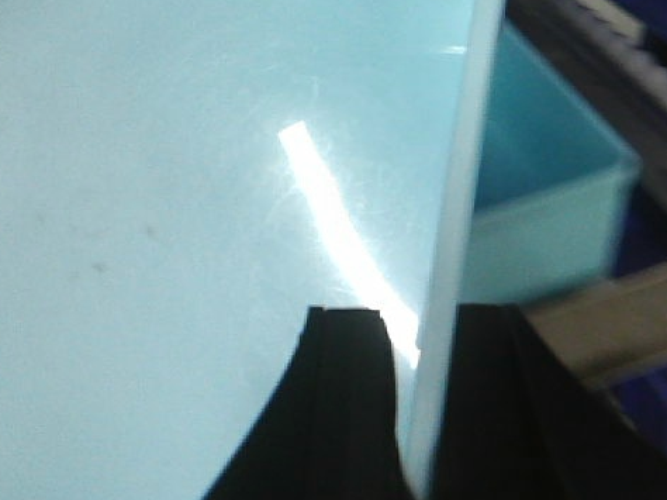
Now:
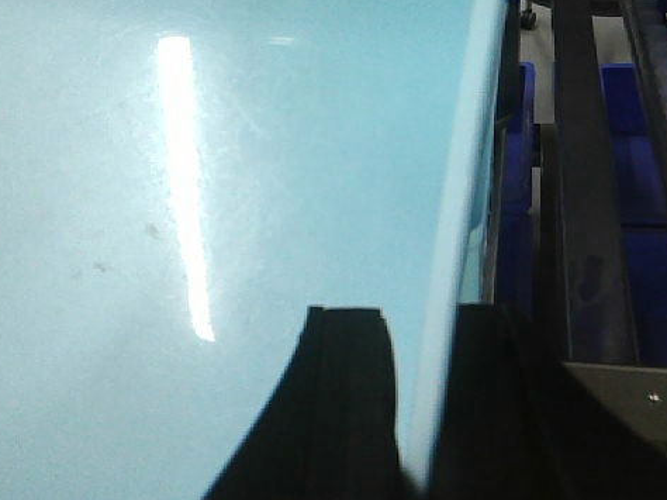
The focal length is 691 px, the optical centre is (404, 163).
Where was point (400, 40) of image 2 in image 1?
[400, 41]
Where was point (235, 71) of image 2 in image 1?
[234, 71]
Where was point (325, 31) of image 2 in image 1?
[325, 32]
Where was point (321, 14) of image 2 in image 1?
[321, 15]
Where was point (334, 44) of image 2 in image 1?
[333, 45]
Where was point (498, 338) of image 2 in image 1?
on the gripper
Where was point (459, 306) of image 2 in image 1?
on the gripper
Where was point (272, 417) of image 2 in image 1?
on the gripper
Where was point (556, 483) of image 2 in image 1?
on the gripper
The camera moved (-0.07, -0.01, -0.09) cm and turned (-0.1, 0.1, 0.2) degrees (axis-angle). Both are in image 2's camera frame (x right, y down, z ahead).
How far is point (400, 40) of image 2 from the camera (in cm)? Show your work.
Match in image 1: (400, 41)
Lens distortion: small
Corrected for the turn = (400, 41) rotated by (0.1, -0.1, -0.2) degrees = (398, 40)
Shift in x = 398 - 400 = -2 px, too small to triangulate
Estimated depth ~ 21.7 cm
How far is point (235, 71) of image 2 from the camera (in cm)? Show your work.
Match in image 1: (234, 71)
Lens distortion: small
Corrected for the turn = (234, 71) rotated by (0.1, -0.1, -0.2) degrees = (232, 70)
Shift in x = 232 - 235 = -3 px, too small to triangulate
Estimated depth ~ 21.3 cm
